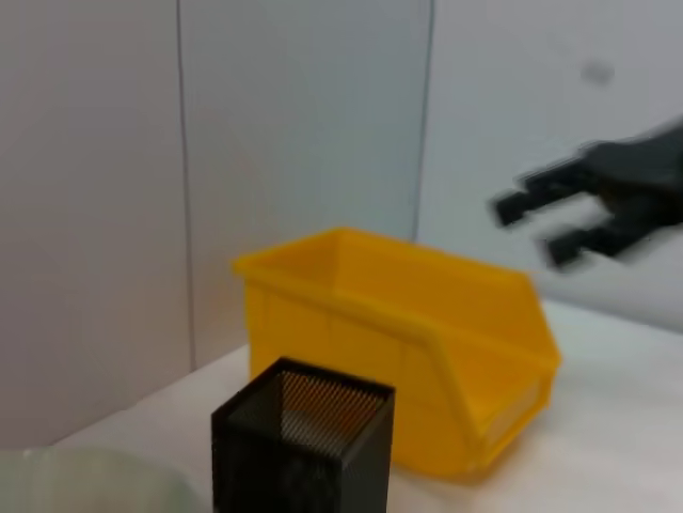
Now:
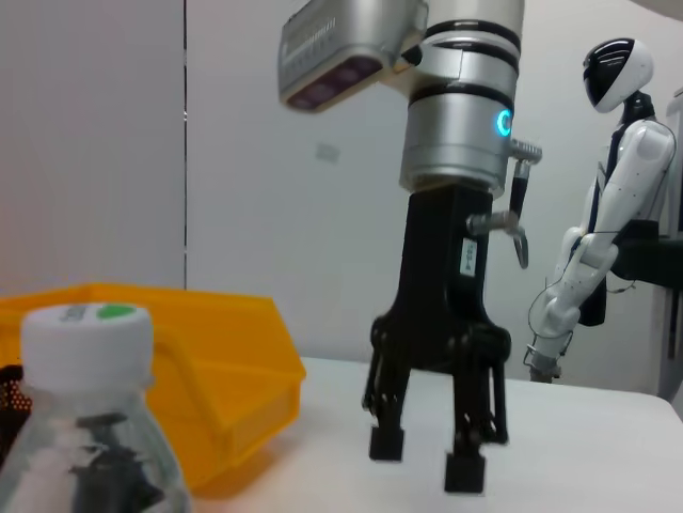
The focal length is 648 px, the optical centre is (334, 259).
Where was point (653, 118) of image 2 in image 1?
out of view
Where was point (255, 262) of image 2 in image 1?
[497, 191]
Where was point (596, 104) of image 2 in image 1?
out of view
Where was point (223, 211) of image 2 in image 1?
[467, 133]
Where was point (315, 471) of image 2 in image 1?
[564, 468]
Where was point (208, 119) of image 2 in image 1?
[460, 28]
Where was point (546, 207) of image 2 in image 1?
out of view
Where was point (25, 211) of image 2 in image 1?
[271, 121]
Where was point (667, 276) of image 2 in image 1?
out of view
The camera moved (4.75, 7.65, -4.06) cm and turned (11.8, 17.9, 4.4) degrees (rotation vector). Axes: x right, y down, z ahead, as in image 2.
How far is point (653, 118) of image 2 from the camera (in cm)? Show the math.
Same point in image 1: out of view, so can't triangulate
Estimated depth ≈ 184.3 cm
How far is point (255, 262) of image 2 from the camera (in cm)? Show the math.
Same point in image 1: (497, 191)
Lens distortion: small
With the camera's turn undone = (497, 191) rotated by (-11.8, -17.9, -4.4) degrees = (290, 322)
Parallax in y = 322 - 262 = 60 px
Pixels from centre = 322 - 259 = 63 px
Depth = (focal length · move down - pixels from centre · move ahead) / parallax = (648 · 7.65 - 63 · (-4.06)) / 60 = (4957.2 - (-255.78)) / 60 = 5212.98 / 60 = 86.9 cm
